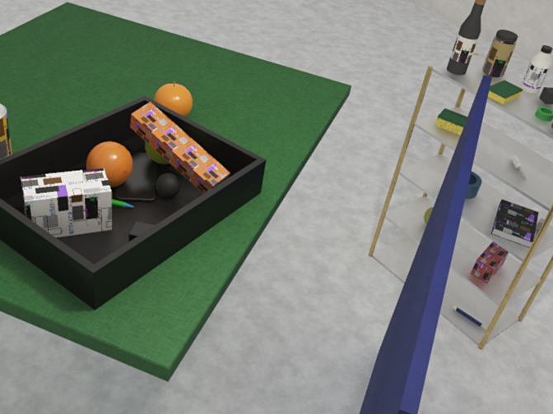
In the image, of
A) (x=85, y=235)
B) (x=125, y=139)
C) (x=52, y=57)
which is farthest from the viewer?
(x=52, y=57)

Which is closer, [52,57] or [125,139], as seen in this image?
[125,139]

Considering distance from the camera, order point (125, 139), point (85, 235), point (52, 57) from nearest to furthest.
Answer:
point (85, 235), point (125, 139), point (52, 57)

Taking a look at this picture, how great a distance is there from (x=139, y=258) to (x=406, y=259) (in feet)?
5.470

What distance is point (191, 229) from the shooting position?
1030mm

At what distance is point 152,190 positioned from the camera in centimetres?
112.6

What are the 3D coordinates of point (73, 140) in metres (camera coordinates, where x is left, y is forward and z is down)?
(0.361, 1.131, -0.118)

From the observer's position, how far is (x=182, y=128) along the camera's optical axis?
47.82 inches

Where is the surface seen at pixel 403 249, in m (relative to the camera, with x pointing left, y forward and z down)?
(-0.495, 2.496, 0.165)

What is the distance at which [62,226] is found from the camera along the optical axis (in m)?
0.998

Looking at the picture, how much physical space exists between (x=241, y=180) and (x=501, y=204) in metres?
1.274

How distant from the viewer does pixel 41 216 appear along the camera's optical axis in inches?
38.23

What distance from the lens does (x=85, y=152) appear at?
1.169 m

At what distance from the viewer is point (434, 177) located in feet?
7.239

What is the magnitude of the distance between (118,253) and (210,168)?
0.853 feet

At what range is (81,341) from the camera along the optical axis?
884mm

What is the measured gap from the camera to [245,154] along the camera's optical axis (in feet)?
3.762

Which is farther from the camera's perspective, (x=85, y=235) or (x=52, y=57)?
(x=52, y=57)

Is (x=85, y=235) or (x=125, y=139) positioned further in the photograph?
(x=125, y=139)

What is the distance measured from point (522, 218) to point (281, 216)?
922mm

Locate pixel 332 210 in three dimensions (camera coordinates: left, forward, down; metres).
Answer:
(-0.232, 2.640, 0.015)

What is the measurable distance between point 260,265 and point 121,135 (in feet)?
3.829

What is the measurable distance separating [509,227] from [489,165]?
216mm
